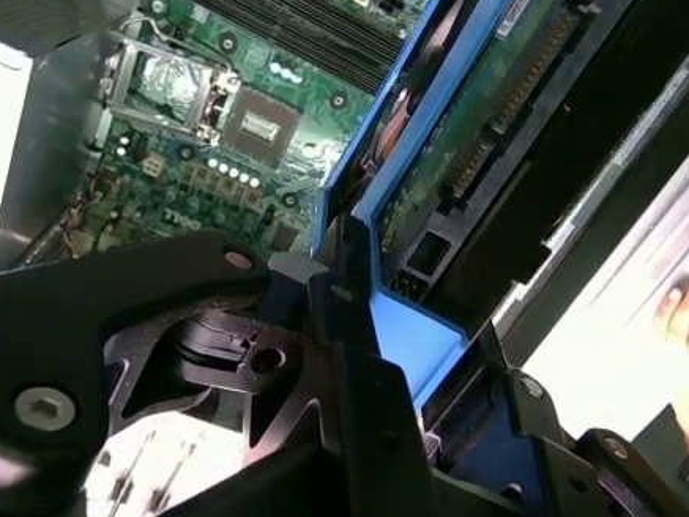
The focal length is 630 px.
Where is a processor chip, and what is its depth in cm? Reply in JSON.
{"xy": [262, 123], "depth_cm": 40.2}
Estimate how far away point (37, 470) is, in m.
0.063
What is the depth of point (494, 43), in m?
0.131
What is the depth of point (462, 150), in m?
0.133
